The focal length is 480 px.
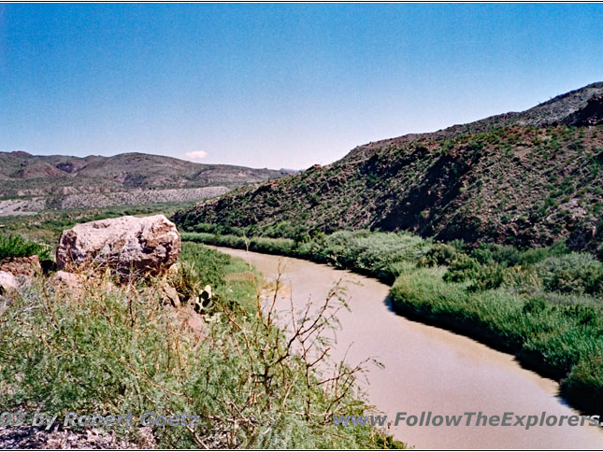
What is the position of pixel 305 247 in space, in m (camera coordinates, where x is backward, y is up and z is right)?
(-22.95, -1.00, 0.17)

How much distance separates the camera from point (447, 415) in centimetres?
619

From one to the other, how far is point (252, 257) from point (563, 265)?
14664mm

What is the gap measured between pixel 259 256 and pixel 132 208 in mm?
38366

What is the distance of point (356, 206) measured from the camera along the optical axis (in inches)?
1198

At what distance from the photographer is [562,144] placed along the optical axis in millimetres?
21410

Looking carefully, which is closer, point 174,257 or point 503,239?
point 174,257

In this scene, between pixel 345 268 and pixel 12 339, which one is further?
pixel 345 268

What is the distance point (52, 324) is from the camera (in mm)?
3682

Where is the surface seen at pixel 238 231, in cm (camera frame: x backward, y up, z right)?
(-3324, -35, -430)

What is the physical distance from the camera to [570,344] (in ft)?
24.4

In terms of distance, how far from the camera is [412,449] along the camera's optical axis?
5211mm

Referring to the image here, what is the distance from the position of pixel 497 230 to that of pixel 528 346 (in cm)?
984

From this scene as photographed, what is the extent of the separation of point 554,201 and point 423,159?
15280 millimetres

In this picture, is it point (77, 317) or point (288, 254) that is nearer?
point (77, 317)

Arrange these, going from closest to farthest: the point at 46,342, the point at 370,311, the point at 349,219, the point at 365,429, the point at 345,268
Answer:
the point at 46,342
the point at 365,429
the point at 370,311
the point at 345,268
the point at 349,219

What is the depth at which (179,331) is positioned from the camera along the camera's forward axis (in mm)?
3915

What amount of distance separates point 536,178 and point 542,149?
299 cm

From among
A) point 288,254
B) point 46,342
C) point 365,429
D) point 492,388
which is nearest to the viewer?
point 46,342

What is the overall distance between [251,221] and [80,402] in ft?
106

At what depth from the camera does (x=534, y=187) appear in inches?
751

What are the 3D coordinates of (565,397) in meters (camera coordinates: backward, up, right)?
(-6.58, -2.33, 3.57)

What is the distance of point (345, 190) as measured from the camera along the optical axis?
1352 inches
